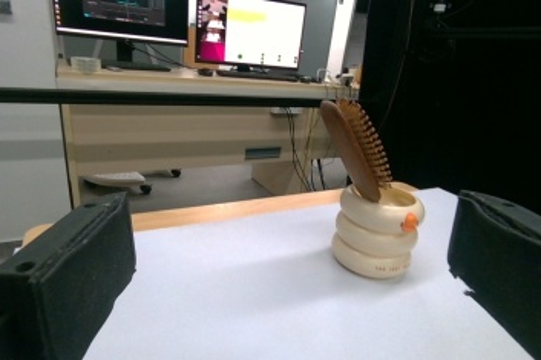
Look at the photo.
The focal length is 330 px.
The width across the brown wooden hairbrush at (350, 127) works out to 4.4 centimeters.
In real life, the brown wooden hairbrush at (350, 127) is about 11.3 centimeters long.
